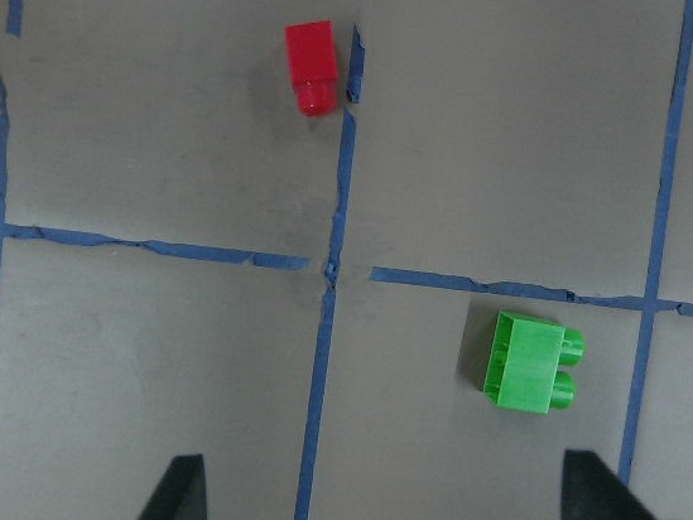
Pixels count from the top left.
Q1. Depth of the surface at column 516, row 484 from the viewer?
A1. About 450 mm from the camera.

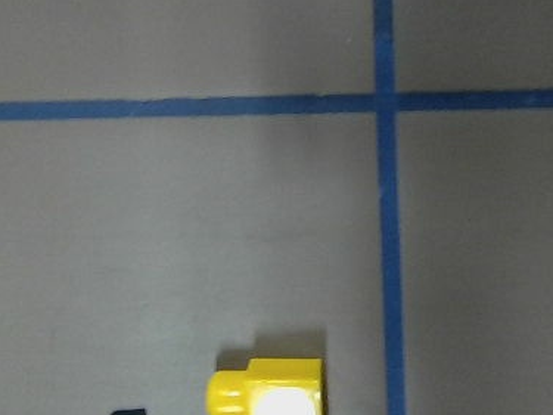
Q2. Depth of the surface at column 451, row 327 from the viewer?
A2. About 357 mm from the camera.

